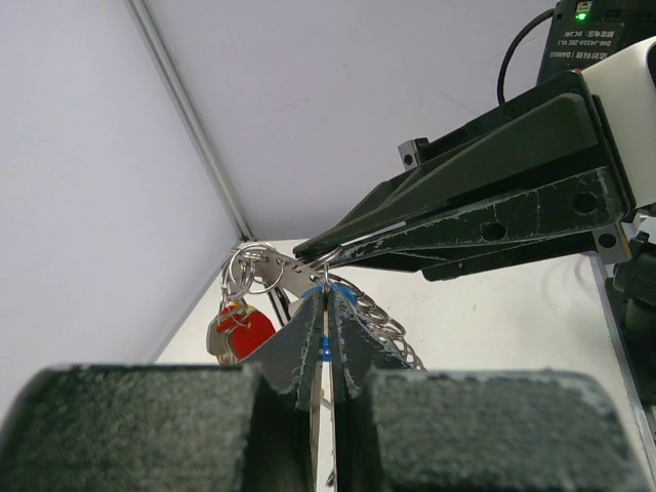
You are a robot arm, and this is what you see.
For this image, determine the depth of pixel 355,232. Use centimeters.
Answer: Approx. 16.7 cm.
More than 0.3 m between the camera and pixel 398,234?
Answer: No.
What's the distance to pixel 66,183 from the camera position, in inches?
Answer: Approx. 24.0 in.
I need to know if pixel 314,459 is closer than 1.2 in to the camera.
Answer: No.
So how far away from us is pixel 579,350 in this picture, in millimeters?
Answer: Approx. 506 mm.
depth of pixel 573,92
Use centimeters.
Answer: Approx. 15.2 cm.
